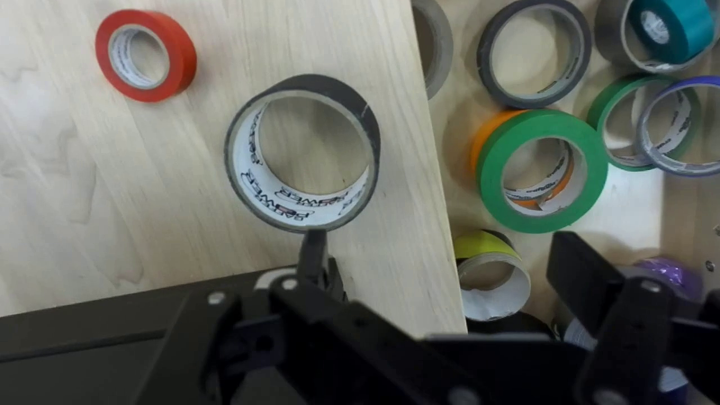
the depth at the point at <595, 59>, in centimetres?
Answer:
38.6 centimetres
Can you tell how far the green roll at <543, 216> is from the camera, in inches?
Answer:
15.8 inches
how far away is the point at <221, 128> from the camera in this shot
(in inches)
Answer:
10.8 inches
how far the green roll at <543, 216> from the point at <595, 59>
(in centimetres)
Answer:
15.5 centimetres
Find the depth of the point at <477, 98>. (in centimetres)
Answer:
40.7 centimetres
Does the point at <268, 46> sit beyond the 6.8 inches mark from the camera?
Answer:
Yes
